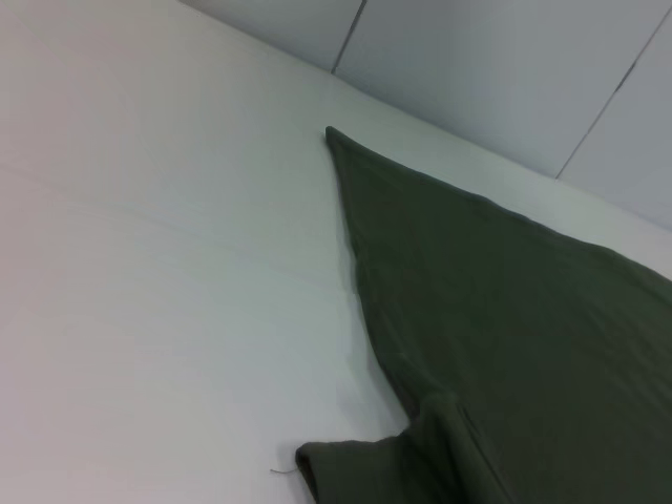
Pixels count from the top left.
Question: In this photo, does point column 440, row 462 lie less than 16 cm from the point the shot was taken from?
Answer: no

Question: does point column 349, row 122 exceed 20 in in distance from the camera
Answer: yes

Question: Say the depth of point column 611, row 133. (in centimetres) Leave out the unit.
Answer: 98.4

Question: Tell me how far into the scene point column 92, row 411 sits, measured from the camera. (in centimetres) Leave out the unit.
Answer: 22.2

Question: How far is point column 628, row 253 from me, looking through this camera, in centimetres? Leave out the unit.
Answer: 80.4

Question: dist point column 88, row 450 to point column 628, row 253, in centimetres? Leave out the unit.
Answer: 74.9

